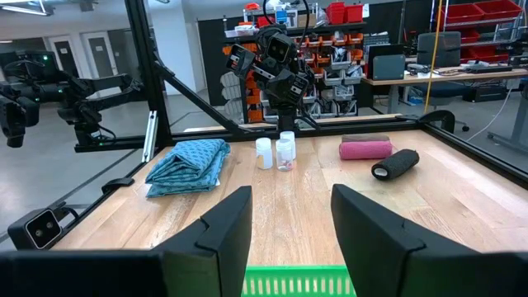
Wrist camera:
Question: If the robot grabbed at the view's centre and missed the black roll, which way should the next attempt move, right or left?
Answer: right

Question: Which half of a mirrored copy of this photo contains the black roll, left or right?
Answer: left

